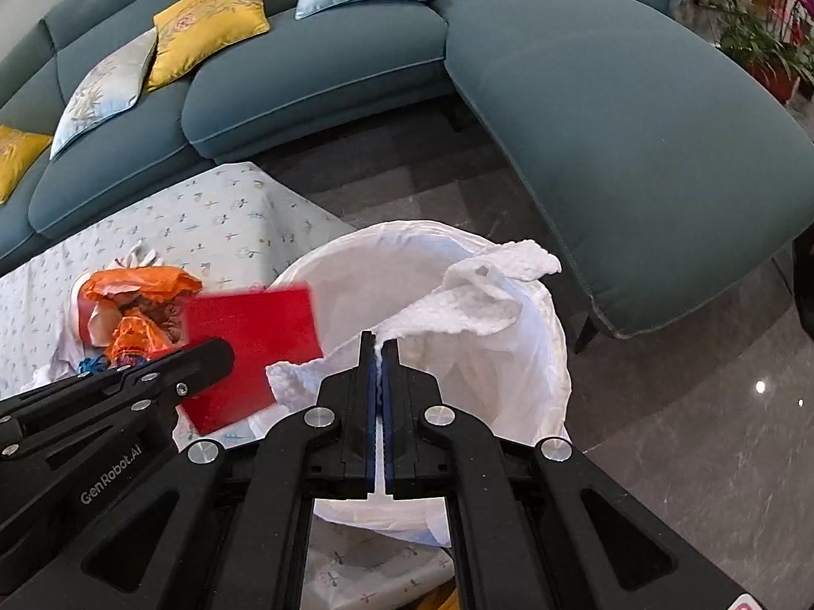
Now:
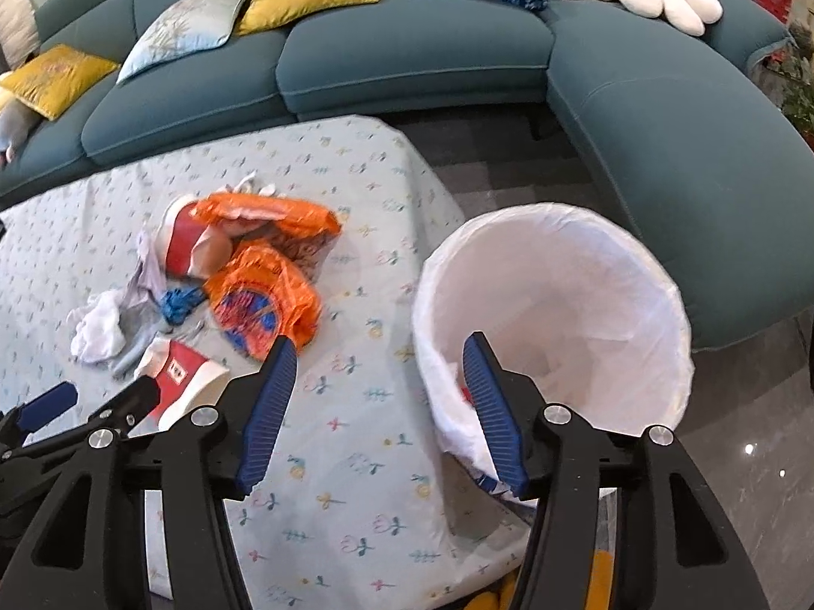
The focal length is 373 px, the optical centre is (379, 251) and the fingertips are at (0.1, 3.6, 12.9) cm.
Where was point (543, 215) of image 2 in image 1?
[377, 237]
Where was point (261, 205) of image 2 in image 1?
[123, 280]
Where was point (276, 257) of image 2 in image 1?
[143, 323]
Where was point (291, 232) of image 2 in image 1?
[150, 298]
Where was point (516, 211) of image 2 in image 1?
[348, 238]
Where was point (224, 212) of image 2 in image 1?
[99, 290]
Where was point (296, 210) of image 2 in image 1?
[149, 279]
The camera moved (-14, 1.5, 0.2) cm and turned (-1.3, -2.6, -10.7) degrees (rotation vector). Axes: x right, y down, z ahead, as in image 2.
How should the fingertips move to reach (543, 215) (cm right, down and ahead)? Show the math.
Same point in image 1: (377, 237)
Lens distortion: too large to triangulate
Depth by eye ≈ 32.9 cm
Right of the camera ≈ 15.5 cm
Down from the camera ≈ -3.5 cm
From the fingertips = (right, down, depth) - fingertips = (15.5, -3.5, 32.9) - (0.1, 3.6, 12.9) = (15.4, -7.1, 20.0) cm
If I closed now, would that point be between the fingertips? no
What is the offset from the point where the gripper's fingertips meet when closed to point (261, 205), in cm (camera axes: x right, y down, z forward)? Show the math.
Same point in image 1: (123, 280)
Lens distortion: too large to triangulate
Depth by eye ≈ 32.1 cm
Right of the camera ≈ -10.6 cm
Down from the camera ≈ -4.2 cm
From the fingertips = (right, down, depth) - fingertips = (-10.6, -4.2, 32.1) - (0.1, 3.6, 12.9) = (-10.7, -7.8, 19.2) cm
If I closed now, would that point be between the fingertips? no
